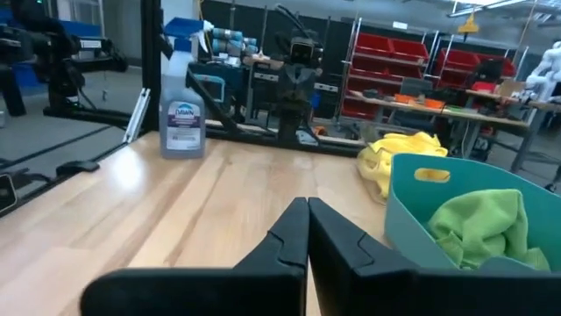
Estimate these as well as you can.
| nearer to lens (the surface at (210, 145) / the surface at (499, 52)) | the surface at (210, 145) |
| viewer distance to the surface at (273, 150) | 72 centimetres |
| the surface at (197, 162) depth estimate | 59 centimetres |
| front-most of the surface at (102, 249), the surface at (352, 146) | the surface at (102, 249) |
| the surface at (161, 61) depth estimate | 66 centimetres |
